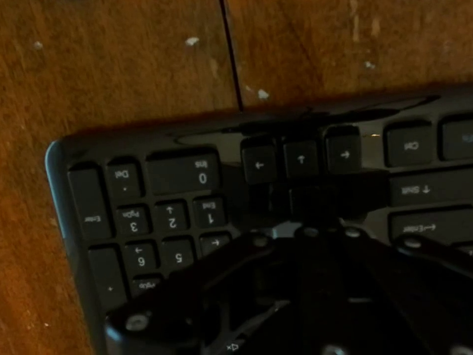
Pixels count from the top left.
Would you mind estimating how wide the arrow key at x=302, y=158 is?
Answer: About 1.5 centimeters
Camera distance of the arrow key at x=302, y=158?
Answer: About 16.4 centimeters
